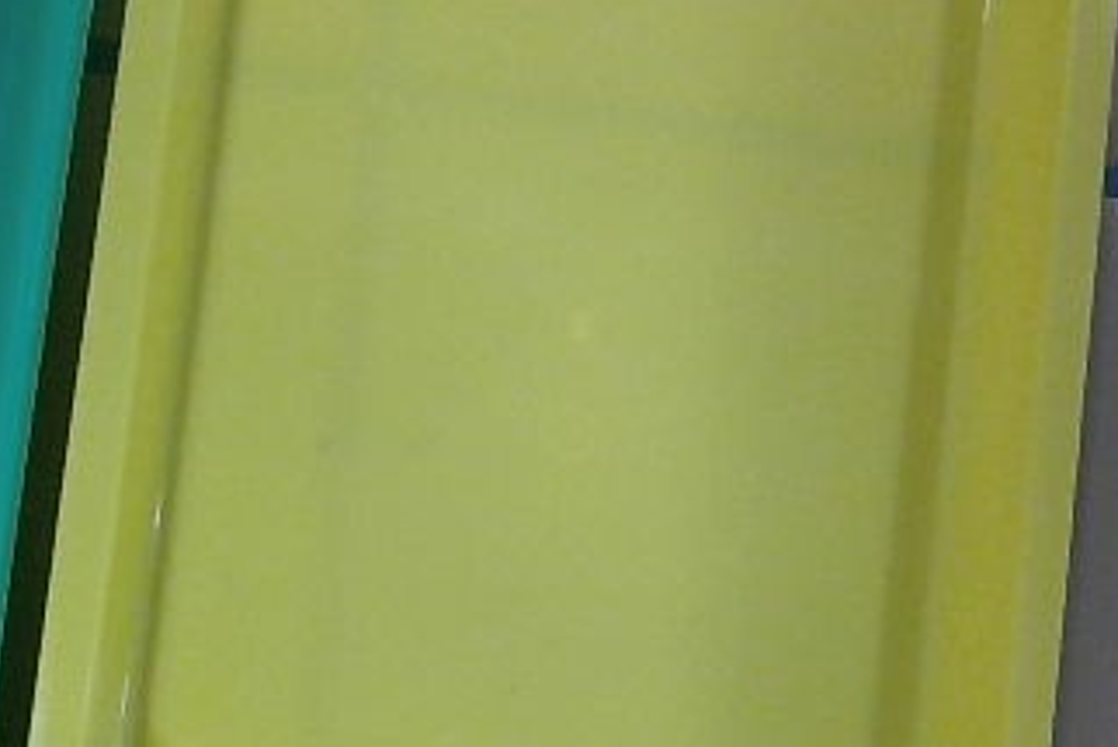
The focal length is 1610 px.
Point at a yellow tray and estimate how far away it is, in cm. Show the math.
Location: (564, 536)
Edges: (93, 279), (1081, 378)
Span in the image = sqrt((1081 - 93)**2 + (378 - 279)**2) = 993 px
True span ~ 26.2 cm
Depth = focal length * true span / span in the image = 1610 * 26.2 / 993 = 42.5 cm
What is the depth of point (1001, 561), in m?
0.433
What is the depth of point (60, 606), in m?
0.398
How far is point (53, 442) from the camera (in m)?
0.421
